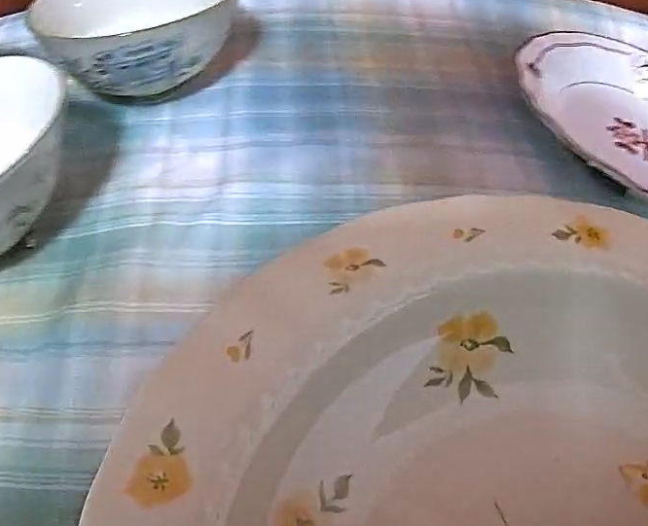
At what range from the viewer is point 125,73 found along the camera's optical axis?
0.295 m

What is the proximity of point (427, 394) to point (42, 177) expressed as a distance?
186 millimetres

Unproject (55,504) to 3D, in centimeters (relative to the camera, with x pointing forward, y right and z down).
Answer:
(19.2, -10.0, 8.6)

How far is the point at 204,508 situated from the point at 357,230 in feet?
0.229

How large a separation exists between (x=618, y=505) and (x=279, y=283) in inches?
3.60

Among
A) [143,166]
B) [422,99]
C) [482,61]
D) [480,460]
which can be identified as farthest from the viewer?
[482,61]

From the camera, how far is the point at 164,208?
0.286 meters

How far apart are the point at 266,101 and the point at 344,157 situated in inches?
2.62

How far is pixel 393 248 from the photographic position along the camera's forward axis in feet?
0.430

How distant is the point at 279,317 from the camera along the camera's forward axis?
118 millimetres

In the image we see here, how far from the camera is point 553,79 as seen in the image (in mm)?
351

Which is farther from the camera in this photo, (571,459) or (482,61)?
(482,61)

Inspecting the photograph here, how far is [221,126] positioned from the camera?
32.8cm

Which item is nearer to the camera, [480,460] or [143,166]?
[480,460]

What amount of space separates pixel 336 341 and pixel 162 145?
235 millimetres

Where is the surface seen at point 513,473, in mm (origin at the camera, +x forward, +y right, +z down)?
(121, 43, 45)

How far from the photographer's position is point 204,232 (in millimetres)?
277

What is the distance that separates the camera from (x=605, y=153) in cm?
32.8

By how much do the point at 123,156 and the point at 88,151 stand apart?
0.076ft

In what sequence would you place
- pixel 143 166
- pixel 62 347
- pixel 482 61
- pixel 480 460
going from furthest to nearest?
pixel 482 61, pixel 143 166, pixel 62 347, pixel 480 460

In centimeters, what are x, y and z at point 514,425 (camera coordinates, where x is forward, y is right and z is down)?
(12.7, 4.4, 3.5)

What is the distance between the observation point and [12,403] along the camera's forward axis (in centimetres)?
21.6

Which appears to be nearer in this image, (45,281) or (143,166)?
(45,281)
